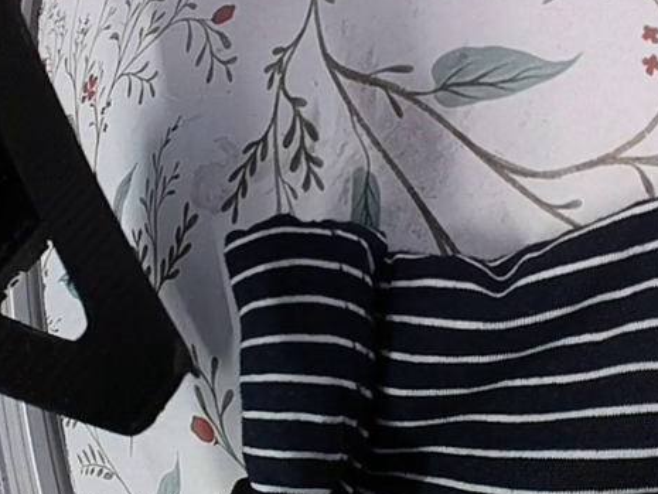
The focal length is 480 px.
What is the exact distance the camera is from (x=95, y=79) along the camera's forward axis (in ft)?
0.652

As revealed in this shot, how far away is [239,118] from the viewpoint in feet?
0.443

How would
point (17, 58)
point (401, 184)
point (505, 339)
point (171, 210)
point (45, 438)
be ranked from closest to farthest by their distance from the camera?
point (17, 58), point (505, 339), point (401, 184), point (171, 210), point (45, 438)

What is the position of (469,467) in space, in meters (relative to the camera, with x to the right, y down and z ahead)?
(0.026, 0.040, 0.079)

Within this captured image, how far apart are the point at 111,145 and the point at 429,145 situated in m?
0.137

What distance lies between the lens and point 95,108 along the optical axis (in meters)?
0.193

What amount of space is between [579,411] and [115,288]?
7.6 cm

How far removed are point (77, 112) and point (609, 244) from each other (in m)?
0.225

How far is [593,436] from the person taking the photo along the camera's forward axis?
0.068 m

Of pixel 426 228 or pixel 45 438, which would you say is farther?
pixel 45 438

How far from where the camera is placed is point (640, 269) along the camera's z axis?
0.071m

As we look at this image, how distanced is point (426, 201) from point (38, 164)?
0.073 metres

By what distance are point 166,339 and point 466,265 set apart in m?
0.055

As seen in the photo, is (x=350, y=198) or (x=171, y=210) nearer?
(x=350, y=198)

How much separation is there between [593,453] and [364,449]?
4.3 centimetres

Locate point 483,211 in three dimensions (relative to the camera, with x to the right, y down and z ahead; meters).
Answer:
(0.030, -0.007, 0.092)

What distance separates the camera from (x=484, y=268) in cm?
8.7

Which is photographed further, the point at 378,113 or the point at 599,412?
the point at 378,113

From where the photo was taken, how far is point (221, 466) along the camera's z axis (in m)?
0.124

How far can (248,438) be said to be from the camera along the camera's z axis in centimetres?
8.2

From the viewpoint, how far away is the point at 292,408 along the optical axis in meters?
0.080

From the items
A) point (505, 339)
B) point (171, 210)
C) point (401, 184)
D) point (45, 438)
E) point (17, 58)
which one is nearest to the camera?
point (17, 58)

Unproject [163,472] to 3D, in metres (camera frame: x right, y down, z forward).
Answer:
(-0.053, 0.074, 0.139)
